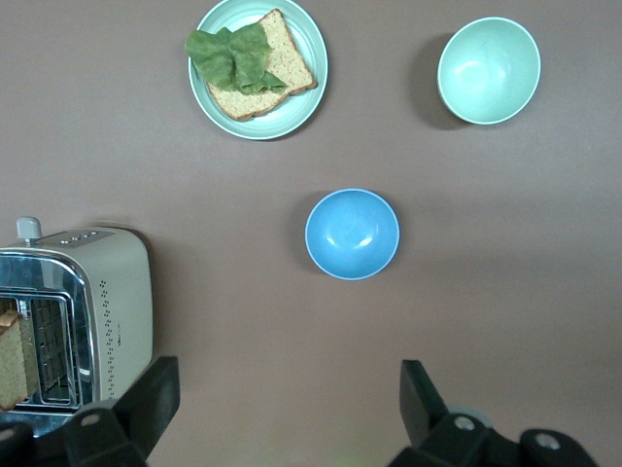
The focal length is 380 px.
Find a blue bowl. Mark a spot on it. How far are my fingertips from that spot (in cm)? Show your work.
Where the fingertips would meet: at (290, 380), depth ≈ 16.4 cm
Blue bowl: at (353, 228), depth ≈ 59.0 cm
Ahead = object depth - fingertip depth = 59.0 - 16.4 = 42.6 cm
Right of the fingertips ≈ 7.2 cm
Down from the fingertips ≈ -7.7 cm
Distance = sqrt(ahead^2 + right^2 + down^2) = sqrt(42.6^2 + 7.2^2 + (-7.7)^2) = 43.9 cm
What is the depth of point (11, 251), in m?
0.430
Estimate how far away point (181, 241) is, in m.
0.611
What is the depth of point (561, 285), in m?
0.607
